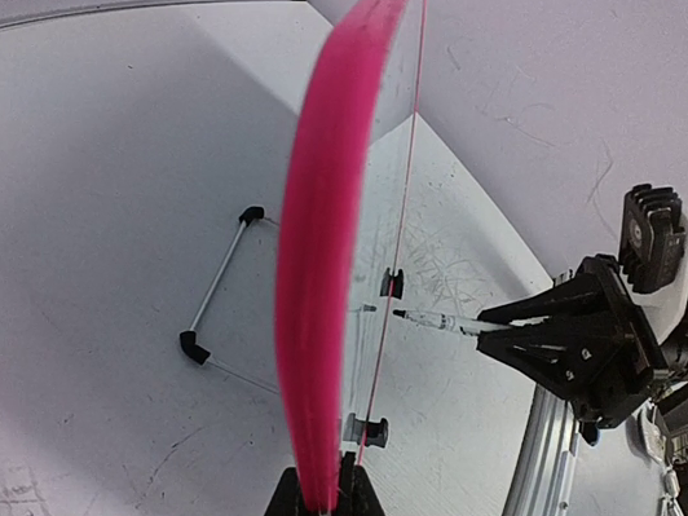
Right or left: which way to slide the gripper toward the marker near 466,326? right
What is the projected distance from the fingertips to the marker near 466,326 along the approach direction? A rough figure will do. 135 mm
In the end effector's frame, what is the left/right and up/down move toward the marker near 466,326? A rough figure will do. 77 mm to the right / 49 mm down
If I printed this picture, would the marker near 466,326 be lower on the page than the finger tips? no
